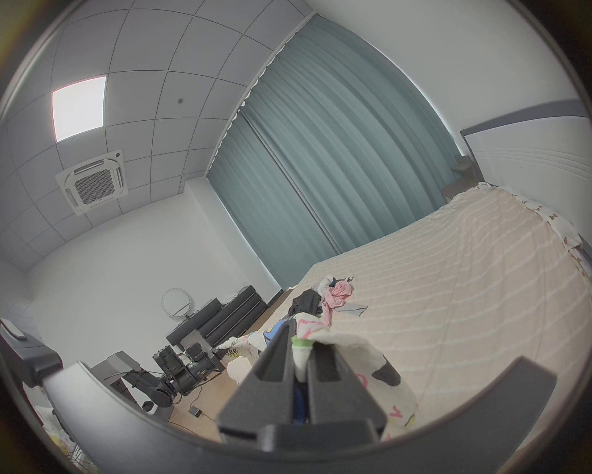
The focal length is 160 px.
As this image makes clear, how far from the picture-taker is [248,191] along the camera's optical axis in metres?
2.475

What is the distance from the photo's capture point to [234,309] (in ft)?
7.936

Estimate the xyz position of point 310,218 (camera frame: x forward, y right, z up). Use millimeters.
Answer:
(2071, 189, 248)

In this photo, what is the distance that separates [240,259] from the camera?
283.2 cm

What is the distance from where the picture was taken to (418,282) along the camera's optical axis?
0.628m

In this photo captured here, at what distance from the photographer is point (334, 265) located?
156.5 centimetres

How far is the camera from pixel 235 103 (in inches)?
71.49

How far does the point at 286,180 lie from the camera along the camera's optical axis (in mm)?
2024

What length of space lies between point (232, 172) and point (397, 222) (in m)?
2.577

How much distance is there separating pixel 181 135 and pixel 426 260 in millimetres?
2939

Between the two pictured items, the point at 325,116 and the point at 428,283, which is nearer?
the point at 428,283

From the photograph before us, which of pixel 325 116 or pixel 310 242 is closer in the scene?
pixel 325 116

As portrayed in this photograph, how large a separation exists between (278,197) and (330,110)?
4.180 ft

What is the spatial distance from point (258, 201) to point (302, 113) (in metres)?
1.402

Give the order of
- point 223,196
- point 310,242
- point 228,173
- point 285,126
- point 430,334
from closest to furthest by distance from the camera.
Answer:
point 430,334 → point 285,126 → point 310,242 → point 228,173 → point 223,196

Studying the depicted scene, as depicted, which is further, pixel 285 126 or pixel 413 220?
pixel 285 126

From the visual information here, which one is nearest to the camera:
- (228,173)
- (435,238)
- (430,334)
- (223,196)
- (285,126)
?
(430,334)

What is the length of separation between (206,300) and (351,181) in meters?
2.884

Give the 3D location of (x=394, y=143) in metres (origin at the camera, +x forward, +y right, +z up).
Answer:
(1.225, 0.934, 0.889)

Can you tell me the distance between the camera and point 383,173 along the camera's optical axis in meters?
1.400

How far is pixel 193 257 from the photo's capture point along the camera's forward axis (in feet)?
8.532

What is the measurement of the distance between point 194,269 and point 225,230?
36.66 inches

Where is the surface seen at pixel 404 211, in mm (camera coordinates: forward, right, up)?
(1430, 1123, 258)
